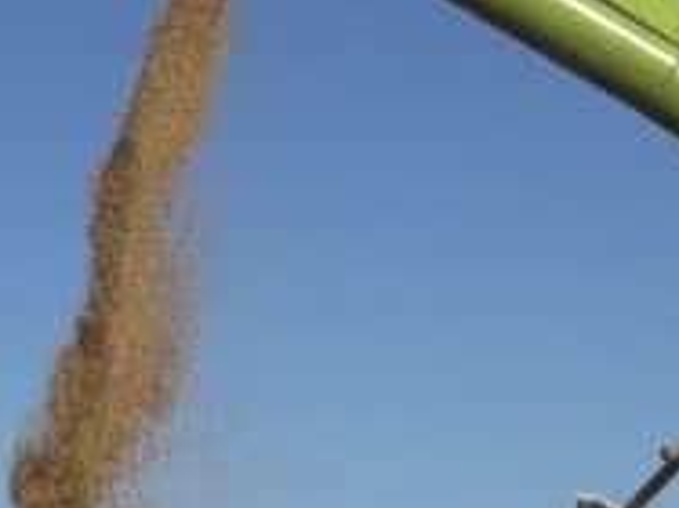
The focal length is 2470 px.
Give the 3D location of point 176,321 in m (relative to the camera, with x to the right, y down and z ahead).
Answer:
(-0.63, 0.26, 9.65)

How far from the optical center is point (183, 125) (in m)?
9.43

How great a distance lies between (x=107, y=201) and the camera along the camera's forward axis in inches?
377

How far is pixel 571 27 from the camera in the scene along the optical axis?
25.5 ft

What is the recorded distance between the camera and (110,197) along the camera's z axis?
9.56 metres

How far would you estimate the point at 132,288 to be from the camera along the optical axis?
9.45 m

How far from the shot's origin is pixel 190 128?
31.1 feet

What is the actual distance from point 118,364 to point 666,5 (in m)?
2.71

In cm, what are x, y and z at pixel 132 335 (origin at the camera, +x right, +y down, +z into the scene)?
(-78, 31, 946)

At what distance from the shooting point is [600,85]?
25.8 feet

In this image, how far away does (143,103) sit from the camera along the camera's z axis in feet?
30.7

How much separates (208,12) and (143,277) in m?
1.06

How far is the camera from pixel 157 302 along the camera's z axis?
9565mm

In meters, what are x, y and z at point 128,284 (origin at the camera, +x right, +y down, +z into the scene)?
(-0.80, 0.12, 9.45)

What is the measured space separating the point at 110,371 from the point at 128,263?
1.39 feet
